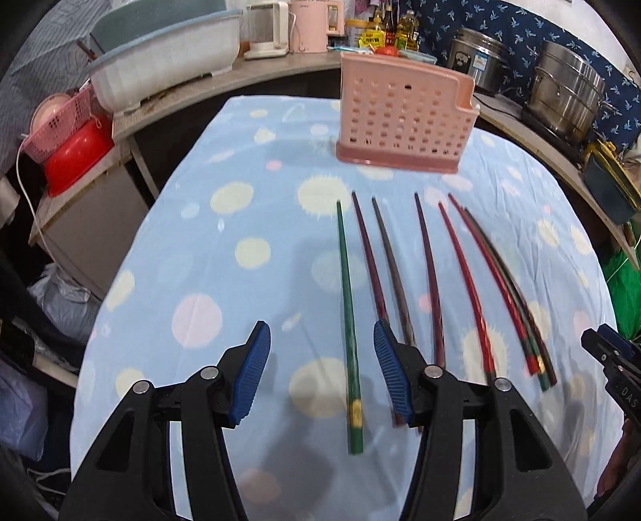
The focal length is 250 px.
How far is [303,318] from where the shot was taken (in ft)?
0.630

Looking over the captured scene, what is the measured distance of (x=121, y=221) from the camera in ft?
1.562

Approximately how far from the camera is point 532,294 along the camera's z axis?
0.666 feet

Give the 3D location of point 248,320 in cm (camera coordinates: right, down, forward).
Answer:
(-5.8, 4.8, 18.8)

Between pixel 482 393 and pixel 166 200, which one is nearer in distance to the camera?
pixel 482 393

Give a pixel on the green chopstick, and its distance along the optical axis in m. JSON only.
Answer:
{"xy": [347, 317], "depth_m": 0.193}

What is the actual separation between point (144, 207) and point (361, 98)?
57.4 centimetres

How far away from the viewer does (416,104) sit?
23.5 cm

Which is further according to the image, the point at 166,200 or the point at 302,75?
the point at 302,75

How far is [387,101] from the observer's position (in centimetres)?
23.9

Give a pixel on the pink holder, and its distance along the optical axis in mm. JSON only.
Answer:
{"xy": [404, 116], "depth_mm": 254}

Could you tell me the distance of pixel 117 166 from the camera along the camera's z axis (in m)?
0.387

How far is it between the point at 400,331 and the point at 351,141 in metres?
0.241

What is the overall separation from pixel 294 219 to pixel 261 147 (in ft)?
0.513

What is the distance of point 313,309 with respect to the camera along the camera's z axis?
0.197 meters

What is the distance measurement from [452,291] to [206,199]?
285 mm

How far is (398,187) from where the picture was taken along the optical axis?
0.936ft

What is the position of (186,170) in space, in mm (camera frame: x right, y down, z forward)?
(-191, -127, 297)

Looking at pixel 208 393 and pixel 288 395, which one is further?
pixel 288 395
